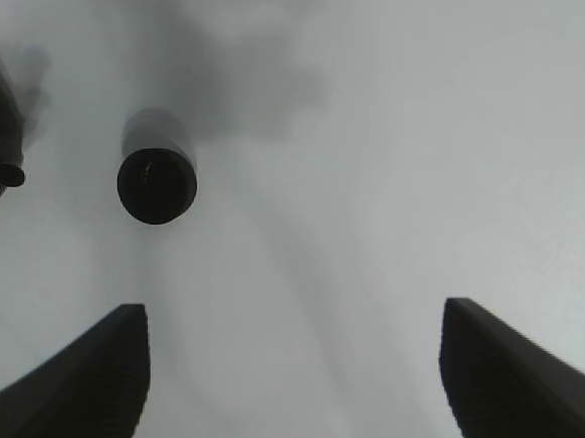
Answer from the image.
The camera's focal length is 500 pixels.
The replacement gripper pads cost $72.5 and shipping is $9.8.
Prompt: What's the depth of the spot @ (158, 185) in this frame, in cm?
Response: 34.2 cm

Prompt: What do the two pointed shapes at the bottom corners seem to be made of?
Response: They seem to be made of dark plastic or rubber, though it's hard to be certain.

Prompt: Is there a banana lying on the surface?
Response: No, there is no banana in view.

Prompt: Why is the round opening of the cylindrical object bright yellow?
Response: It isn't yellow; the round opening looks dark, nearly black.

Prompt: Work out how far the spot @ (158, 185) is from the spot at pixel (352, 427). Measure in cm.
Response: 22.7 cm

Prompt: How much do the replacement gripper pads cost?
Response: $72.5

